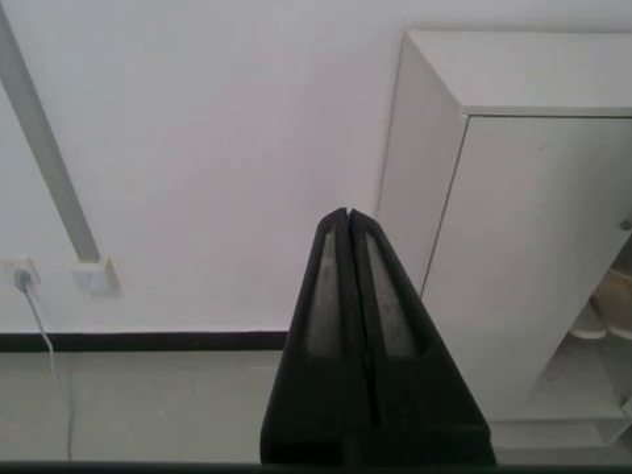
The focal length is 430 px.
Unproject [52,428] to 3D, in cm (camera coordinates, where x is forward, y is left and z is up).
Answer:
(87.9, 54.7, -39.7)

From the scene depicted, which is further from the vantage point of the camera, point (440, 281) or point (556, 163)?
point (440, 281)

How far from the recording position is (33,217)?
2.485 feet

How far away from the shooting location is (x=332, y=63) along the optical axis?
61.1 centimetres

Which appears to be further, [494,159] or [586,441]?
[586,441]

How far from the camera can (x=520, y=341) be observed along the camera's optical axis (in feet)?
2.046

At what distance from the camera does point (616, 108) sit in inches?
15.20

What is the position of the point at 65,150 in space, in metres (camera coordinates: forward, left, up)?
(0.678, 0.397, 0.136)

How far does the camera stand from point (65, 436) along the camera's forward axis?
0.869 meters

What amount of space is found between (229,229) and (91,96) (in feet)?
0.993

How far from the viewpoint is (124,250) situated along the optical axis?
811 mm

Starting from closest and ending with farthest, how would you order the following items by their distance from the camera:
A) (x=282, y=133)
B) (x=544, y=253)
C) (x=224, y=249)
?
1. (x=544, y=253)
2. (x=282, y=133)
3. (x=224, y=249)

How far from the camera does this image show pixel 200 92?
629 millimetres

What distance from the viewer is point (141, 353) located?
0.994 meters

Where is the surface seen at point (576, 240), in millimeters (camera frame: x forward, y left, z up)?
(492, -296, -4)

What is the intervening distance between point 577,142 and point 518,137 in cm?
6.2

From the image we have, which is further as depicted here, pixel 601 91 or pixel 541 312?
pixel 541 312

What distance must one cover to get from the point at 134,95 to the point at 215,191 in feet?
0.628

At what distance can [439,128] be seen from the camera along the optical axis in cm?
44.4

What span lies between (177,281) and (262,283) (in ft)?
0.562

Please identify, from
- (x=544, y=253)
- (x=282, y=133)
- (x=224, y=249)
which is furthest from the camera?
(x=224, y=249)

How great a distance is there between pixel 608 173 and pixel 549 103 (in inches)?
4.48

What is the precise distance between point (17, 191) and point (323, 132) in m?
0.525
